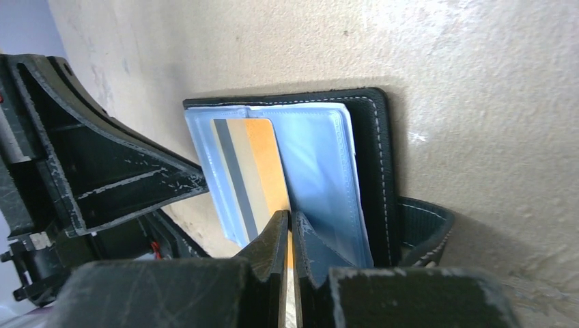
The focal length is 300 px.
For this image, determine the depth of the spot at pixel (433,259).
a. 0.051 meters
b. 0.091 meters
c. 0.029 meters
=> b
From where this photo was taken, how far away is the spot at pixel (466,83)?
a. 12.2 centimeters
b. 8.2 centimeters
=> b
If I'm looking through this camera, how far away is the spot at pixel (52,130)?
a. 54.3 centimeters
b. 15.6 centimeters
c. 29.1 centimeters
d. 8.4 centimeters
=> b
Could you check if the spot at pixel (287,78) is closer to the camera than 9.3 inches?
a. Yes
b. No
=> a
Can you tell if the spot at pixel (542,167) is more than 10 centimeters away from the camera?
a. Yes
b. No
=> b
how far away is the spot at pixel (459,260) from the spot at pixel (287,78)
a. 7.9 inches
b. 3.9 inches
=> b
